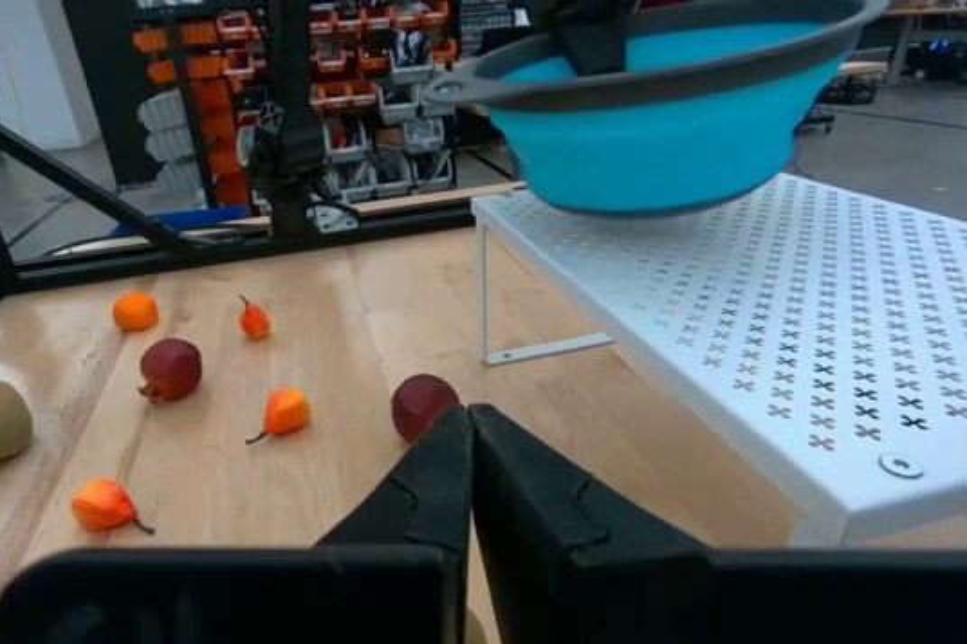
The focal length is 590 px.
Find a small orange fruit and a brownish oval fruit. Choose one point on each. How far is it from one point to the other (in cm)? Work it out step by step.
Small orange fruit: at (134, 309), depth ≈ 58.7 cm
Brownish oval fruit: at (426, 395), depth ≈ 38.3 cm
Offset in the image plane ≈ 29.3 cm
Depth offset = 58.7 − 38.3 = 20.4 cm
Straight-line distance = √(offset in the image plane² + depth offset²) = √(29.3² + 20.4²) = 35.7 cm
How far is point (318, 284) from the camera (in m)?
0.663
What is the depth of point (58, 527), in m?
0.359
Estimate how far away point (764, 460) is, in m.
0.179
